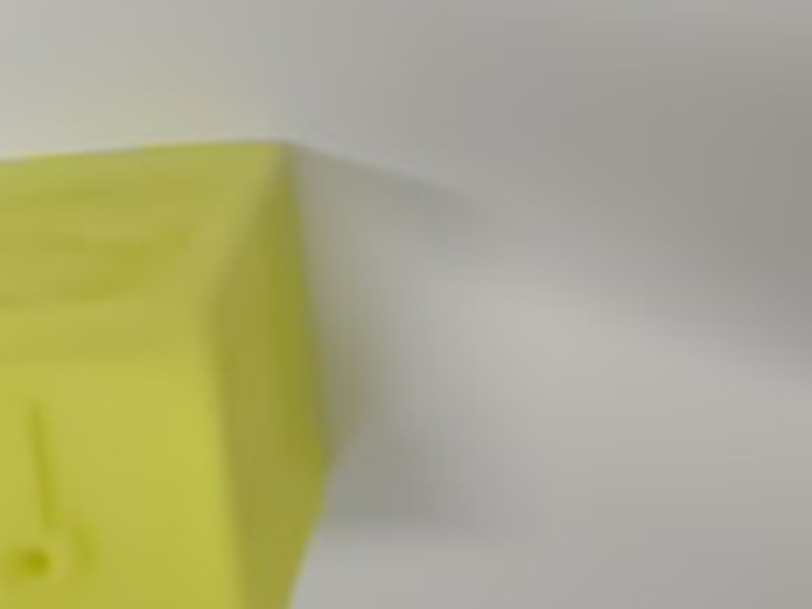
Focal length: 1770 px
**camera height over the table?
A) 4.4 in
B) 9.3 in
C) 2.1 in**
B

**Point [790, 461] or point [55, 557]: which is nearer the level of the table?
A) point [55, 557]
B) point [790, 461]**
B

